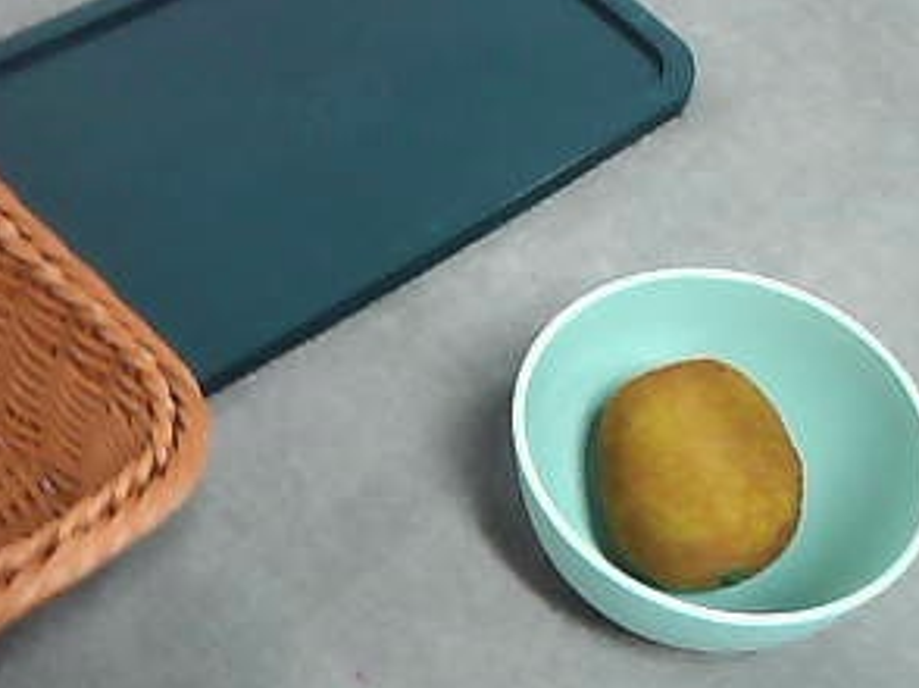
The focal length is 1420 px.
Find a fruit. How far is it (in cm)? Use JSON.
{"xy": [692, 451], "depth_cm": 39.8}
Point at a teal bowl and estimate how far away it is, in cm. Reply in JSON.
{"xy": [851, 408], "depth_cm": 42.4}
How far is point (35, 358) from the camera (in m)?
0.390
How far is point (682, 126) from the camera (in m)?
0.529
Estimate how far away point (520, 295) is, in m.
0.479
